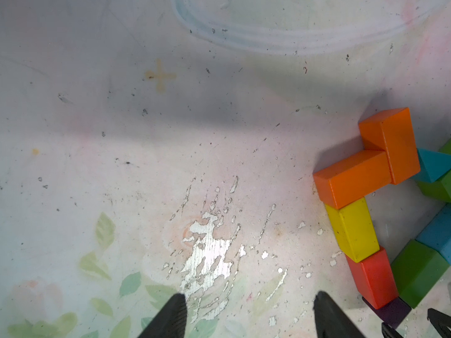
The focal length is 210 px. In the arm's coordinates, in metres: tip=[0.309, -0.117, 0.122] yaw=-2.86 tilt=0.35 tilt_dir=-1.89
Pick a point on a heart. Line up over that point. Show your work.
Heart: pixel (409, 223)
Where the gripper would land: (227, 208)
Offset right in the image ≈ 0.215 m
Offset up in the image ≈ -0.032 m
Image right, in the arm's axes = (cos(yaw), sin(yaw)) = (cos(-2.86), sin(-2.86)) = (-0.961, -0.278)
Image up, in the arm's axes = (-sin(yaw), cos(yaw)) = (0.278, -0.961)
Move = offset right × image right + offset up × image up = 0.215 × (-0.961, -0.278) + (-0.032) × (0.278, -0.961) = (-0.216, -0.029) m
New position = tip + move = (0.309, -0.117) + (-0.216, -0.029) = (0.093, -0.146) m
Length of the move = √((-0.216)² + (-0.029)²) = 0.218 m
Already lined up (within 0.02 m)? 0.218 ≥ 0.02, so no
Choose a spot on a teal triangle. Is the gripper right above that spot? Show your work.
Teal triangle: pixel (434, 167)
Where the gripper would land: (227, 208)
Offset right in the image ≈ 0.197 m
Offset up in the image ≈ 0.036 m
Image right, in the arm's axes = (cos(yaw), sin(yaw)) = (cos(-2.86), sin(-2.86)) = (-0.961, -0.278)
Image up, in the arm's axes = (-sin(yaw), cos(yaw)) = (0.278, -0.961)
Move = offset right × image right + offset up × image up = 0.197 × (-0.961, -0.278) + 0.036 × (0.278, -0.961) = (-0.179, -0.089) m
New position = tip + move = (0.309, -0.117) + (-0.179, -0.089) = (0.130, -0.206) m
Length of the move = √((-0.179)² + (-0.089)²) = 0.200 m
Lined up (within 0.02 m)? 0.200 ≥ 0.02, so no
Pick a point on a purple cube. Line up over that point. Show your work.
Purple cube: pixel (392, 310)
Where the gripper would land: (227, 208)
Offset right in the image ≈ 0.168 m
Offset up in the image ≈ -0.106 m
Image right, in the arm's axes = (cos(yaw), sin(yaw)) = (cos(-2.86), sin(-2.86)) = (-0.961, -0.278)
Image up, in the arm's axes = (-sin(yaw), cos(yaw)) = (0.278, -0.961)
Move = offset right × image right + offset up × image up = 0.168 × (-0.961, -0.278) + (-0.106) × (0.278, -0.961) = (-0.191, 0.055) m
New position = tip + move = (0.309, -0.117) + (-0.191, 0.055) = (0.118, -0.062) m
Length of the move = √((-0.191)² + 0.055²) = 0.199 m
Already lined up (within 0.02 m)? 0.199 ≥ 0.02, so no
